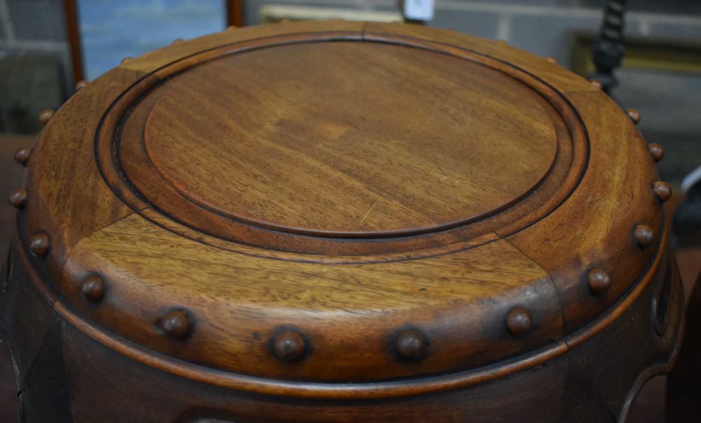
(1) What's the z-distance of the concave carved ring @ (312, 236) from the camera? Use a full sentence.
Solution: The concave carved ring @ (312, 236) sits 542 mm from the camera.
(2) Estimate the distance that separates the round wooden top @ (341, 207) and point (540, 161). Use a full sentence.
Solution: The round wooden top @ (341, 207) and point (540, 161) sit about 119 mm from each other.
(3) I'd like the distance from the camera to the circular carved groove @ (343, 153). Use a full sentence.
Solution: The camera sees the circular carved groove @ (343, 153) at a depth of 610 mm.
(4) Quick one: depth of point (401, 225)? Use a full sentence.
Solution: In camera coordinates, point (401, 225) has a depth of 547 mm.
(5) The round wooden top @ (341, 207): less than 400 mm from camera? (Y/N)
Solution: N
